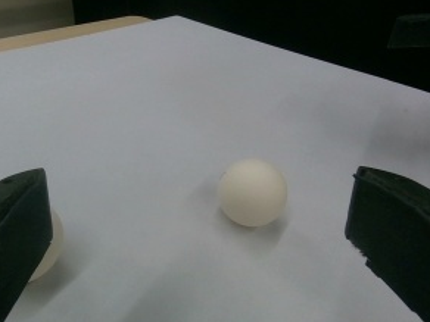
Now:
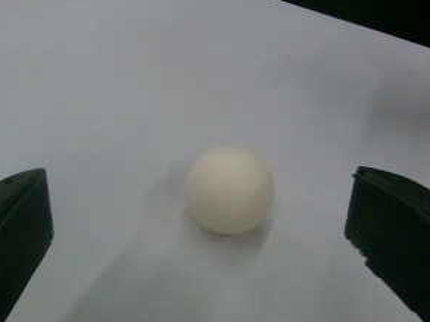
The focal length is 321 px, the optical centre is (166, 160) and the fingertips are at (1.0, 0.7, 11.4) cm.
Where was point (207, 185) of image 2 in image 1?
[237, 186]
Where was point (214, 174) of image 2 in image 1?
[242, 177]
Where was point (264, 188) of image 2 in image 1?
[281, 191]
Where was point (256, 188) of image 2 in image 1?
[275, 189]
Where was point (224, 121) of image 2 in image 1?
[246, 146]
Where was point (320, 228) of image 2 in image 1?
[326, 228]
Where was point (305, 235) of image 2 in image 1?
[314, 233]
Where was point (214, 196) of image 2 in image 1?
[242, 193]
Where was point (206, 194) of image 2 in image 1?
[236, 193]
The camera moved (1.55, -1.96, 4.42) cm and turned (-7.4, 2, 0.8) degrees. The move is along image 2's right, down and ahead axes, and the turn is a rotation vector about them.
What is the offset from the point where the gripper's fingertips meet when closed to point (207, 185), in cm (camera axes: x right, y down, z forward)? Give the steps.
Match in image 1: (237, 186)
Lens distortion: small
Corrected for the turn = (237, 186) rotated by (7.4, -2, -0.8) degrees = (225, 144)
Shift in y = 144 − 185 = -41 px
Pixels from centre = 144 − 160 = -16 px
Depth = (focal length × move down − pixels from centre × move ahead) ÷ shift = (321 × (-1.96) − (-16) × 4.42) ÷ (-41) = (-629.16 − (-70.72)) ÷ (-41) = -558.44 ÷ (-41) = 13.6 cm
Right of the camera = (x − centre x) × depth ÷ focal length = (207 − 166) × 13.6 ÷ 321 = 1.7 cm
Down from the camera = (y − centre y) × depth ÷ focal length = (185 − 160) × 13.6 ÷ 321 = 1.1 cm
From the fingertips = (right, down, depth) − fingertips = (1.7, 1.1, 13.6) − (1.0, 0.7, 11.4) = (0.7, 0.4, 2.2) cm
Is that point where the fingertips would close? no
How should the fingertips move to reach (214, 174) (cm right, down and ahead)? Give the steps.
Match in image 1: (242, 177)
Lens distortion: small
Corrected for the turn = (242, 177) rotated by (7.4, -2, -0.8) degrees = (230, 135)
Shift in y = 135 − 174 = -39 px
Pixels from centre = 135 − 160 = -25 px
Depth = (focal length × move down − pixels from centre × move ahead) ÷ shift = (321 × (-1.96) − (-25) × 4.42) ÷ (-39) = (-629.16 − (-110.5)) ÷ (-39) = -518.66 ÷ (-39) = 13.3 cm
Right of the camera = (x − centre x) × depth ÷ focal length = (214 − 166) × 13.3 ÷ 321 = 2.0 cm
Down from the camera = (y − centre y) × depth ÷ focal length = (174 − 160) × 13.3 ÷ 321 = 0.6 cm
From the fingertips = (right, down, depth) − fingertips = (2.0, 0.6, 13.3) − (1.0, 0.7, 11.4) = (1.0, -0.1, 1.9) cm
Is that point where the fingertips would close? no
